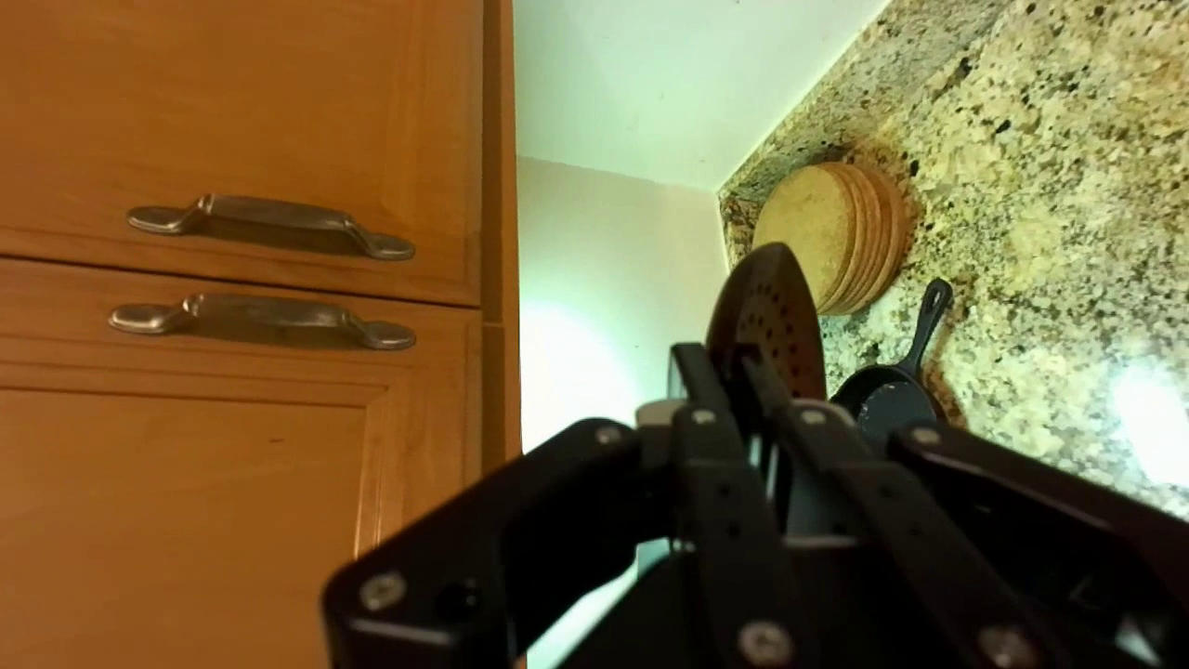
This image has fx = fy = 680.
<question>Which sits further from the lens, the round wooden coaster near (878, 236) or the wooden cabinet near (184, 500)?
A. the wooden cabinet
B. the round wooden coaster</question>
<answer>B.</answer>
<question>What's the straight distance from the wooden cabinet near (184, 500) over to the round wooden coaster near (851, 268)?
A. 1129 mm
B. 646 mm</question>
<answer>B.</answer>
